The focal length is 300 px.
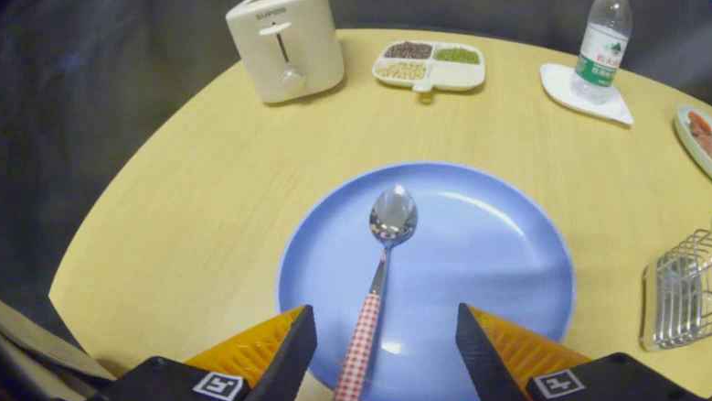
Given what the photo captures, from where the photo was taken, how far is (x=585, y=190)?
0.752 feet

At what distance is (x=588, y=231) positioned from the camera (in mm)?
206

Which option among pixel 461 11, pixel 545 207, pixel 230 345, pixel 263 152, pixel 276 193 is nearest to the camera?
pixel 230 345

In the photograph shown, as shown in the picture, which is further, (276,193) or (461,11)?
(461,11)

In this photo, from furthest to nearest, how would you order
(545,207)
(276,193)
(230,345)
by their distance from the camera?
(276,193) > (545,207) > (230,345)

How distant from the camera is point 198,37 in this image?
67.5cm

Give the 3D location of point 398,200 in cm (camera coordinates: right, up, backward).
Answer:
(3.4, 0.0, -24.0)

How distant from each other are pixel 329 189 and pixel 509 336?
217mm

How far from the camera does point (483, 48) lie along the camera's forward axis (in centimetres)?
43.3

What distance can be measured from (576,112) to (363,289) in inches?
14.04

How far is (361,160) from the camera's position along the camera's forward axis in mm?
303

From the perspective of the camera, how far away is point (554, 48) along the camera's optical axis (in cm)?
44.9

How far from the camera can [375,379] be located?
0.16 meters

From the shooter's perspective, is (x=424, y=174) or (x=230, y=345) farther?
(x=424, y=174)

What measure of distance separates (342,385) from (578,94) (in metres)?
0.47

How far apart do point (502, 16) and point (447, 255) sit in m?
0.58

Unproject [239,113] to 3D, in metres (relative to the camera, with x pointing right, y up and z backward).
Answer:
(-0.178, 0.146, -0.411)

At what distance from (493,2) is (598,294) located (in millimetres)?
617

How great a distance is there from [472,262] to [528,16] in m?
0.59

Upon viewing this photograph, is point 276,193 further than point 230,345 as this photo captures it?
Yes

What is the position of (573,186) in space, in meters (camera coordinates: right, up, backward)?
(0.210, 0.015, -0.236)

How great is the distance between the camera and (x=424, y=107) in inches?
13.54

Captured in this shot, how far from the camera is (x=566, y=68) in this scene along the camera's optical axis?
0.35m
